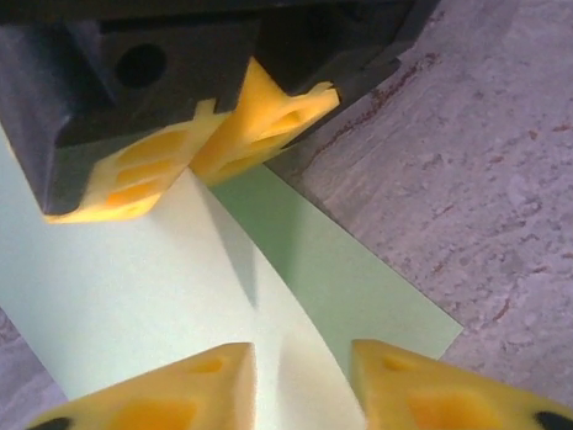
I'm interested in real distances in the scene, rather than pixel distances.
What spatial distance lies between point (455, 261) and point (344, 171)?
0.117ft

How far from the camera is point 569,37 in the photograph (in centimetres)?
10.7

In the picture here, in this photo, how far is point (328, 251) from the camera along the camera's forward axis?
0.419 ft

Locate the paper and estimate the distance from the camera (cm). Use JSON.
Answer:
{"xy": [127, 283], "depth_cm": 14.7}

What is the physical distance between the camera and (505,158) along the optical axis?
11.2cm

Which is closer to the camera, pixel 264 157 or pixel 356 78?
pixel 356 78

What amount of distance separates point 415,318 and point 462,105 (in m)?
0.053

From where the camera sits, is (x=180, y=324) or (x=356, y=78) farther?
(x=180, y=324)

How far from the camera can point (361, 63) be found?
0.250 ft

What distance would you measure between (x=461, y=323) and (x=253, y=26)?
88 mm

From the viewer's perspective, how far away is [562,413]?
0.064 metres

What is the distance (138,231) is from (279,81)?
7.9 cm

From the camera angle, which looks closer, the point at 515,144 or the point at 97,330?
the point at 515,144

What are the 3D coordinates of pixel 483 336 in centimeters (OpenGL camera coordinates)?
(4.5, -2.8, -11.2)

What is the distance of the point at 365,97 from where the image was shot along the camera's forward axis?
126mm

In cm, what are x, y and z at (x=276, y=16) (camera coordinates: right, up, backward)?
(-0.2, 3.1, -7.4)

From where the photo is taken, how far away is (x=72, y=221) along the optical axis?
91 millimetres

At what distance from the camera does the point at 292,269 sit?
132 millimetres
